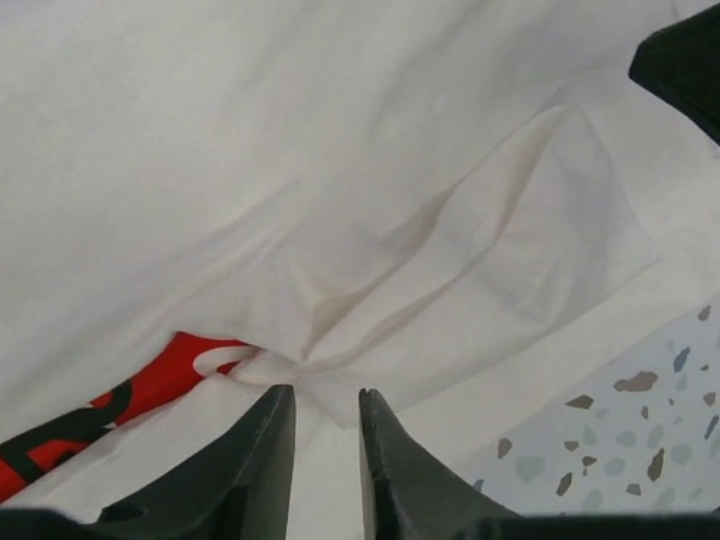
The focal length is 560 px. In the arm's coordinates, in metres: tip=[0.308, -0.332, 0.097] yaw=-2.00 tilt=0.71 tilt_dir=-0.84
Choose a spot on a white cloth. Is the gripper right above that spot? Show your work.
White cloth: pixel (390, 170)
Spot straight below the gripper: (279, 343)
Gap right in the picture ~ 0.054 m
Gap up in the picture ~ 0.061 m
Picture right, in the arm's axes = (cos(yaw), sin(yaw)) = (cos(-2.00), sin(-2.00)) = (-0.416, -0.909)
Picture up, in the arm's axes = (-sin(yaw), cos(yaw)) = (0.909, -0.416)
Move = gap right * picture right + gap up * picture up = 0.054 * (-0.416, -0.909) + 0.061 * (0.909, -0.416) = (0.033, -0.074) m
New position = tip + move = (0.308, -0.332) + (0.033, -0.074) = (0.341, -0.406) m
Length of the move = sqrt(0.033**2 + (-0.074)**2) = 0.081 m
Lined up (within 0.02 m)? 0.081 >= 0.02, so no
